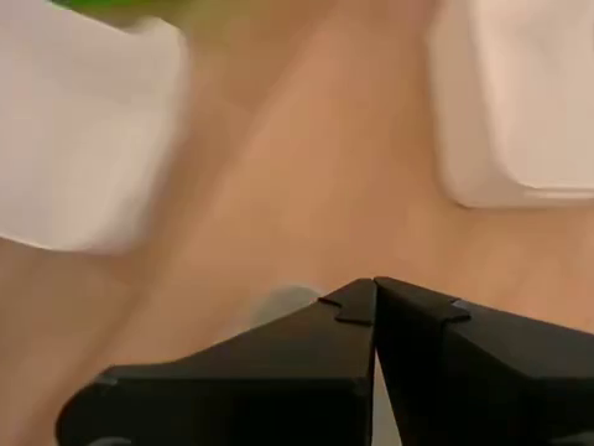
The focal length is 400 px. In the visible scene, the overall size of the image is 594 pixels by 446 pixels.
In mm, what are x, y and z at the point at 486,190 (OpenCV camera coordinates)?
(148, -26, 301)

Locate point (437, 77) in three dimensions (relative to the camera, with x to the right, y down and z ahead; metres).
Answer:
(0.128, -0.132, 0.354)

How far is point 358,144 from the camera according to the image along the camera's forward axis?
338mm

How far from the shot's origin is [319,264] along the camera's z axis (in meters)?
0.311

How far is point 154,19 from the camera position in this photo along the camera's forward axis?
324 millimetres

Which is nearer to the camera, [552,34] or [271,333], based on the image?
[271,333]

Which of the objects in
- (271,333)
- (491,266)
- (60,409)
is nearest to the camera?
(271,333)

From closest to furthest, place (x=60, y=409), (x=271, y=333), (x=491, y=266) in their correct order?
(x=271, y=333)
(x=60, y=409)
(x=491, y=266)

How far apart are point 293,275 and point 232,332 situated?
60mm

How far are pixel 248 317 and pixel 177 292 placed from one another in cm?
5.2

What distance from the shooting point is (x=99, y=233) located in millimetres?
284

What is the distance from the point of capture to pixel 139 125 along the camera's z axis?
30.4 cm

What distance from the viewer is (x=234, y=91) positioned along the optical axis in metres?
0.327

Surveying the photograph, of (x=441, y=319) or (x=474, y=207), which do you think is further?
(x=474, y=207)

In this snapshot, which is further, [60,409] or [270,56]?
[270,56]

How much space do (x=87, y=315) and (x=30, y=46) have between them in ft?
0.645

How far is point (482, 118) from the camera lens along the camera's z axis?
285 millimetres

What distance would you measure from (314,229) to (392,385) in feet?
0.766

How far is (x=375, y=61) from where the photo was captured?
0.359 meters

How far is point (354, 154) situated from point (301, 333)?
0.289 metres

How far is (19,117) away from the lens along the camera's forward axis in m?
0.291

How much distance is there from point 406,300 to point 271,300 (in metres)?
0.225

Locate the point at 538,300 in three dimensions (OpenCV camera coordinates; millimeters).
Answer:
(219, 70, 342)
